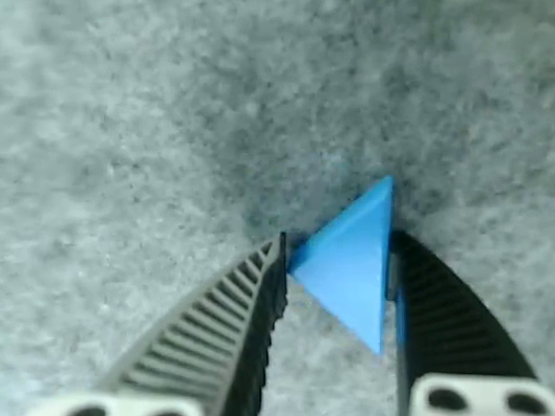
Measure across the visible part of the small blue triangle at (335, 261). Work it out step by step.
True span ≈ 2.3 cm
Opposite edges: (292, 258), (386, 265)
Span in pixels = √((386 - 292)² + (265 - 258)²) = 94 px
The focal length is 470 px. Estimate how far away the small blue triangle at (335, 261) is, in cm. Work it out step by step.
Distance from the camera = focal length × true span / span in pixels = 470 × 2.3 / 94 = 11.5 cm
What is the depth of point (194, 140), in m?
0.11
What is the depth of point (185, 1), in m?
0.09
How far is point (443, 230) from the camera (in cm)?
11.4
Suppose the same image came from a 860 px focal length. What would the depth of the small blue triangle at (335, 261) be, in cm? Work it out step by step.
Distance from the camera = focal length × true span / span in pixels = 860 × 2.3 / 94 = 21.0 cm
